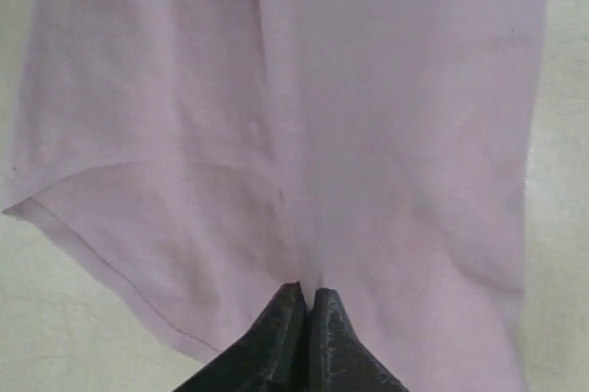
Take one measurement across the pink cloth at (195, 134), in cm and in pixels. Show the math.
Physical size ~ 19.7 cm
Edges: (14, 129), (527, 145)
Size in the image = sqrt((527 - 14)**2 + (145 - 129)**2) = 513 px
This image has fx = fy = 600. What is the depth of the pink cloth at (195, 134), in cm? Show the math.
Distance = focal length * physical size / size in the image = 600 * 19.7 / 513 = 23.0 cm
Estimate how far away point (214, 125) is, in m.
0.23
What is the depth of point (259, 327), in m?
0.11
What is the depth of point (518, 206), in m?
0.25
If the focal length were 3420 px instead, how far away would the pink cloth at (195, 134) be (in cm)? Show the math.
Distance = focal length * physical size / size in the image = 3420 * 19.7 / 513 = 131.3 cm
